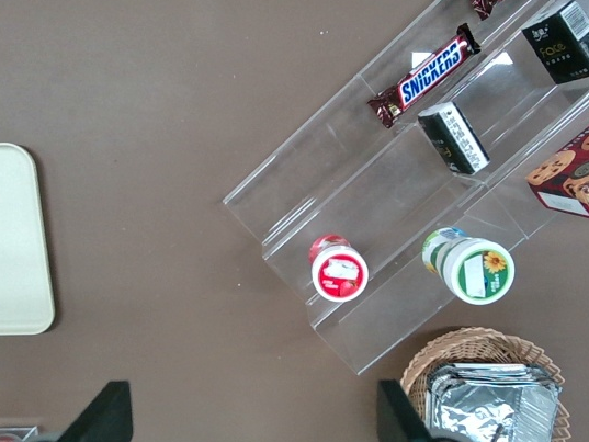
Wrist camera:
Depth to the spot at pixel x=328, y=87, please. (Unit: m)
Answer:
About 0.551 m.
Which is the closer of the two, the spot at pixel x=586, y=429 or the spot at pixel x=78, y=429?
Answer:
The spot at pixel x=78, y=429.
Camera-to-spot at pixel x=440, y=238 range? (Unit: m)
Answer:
About 0.412 m.
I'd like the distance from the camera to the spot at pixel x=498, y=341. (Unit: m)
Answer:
About 0.560 m.
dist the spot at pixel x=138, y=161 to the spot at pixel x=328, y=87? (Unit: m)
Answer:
About 0.267 m.
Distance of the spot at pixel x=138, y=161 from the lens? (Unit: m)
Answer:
About 0.557 m.
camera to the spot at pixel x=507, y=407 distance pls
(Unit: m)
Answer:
About 0.555 m.
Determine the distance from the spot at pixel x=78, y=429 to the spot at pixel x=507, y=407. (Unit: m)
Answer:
About 0.598 m.
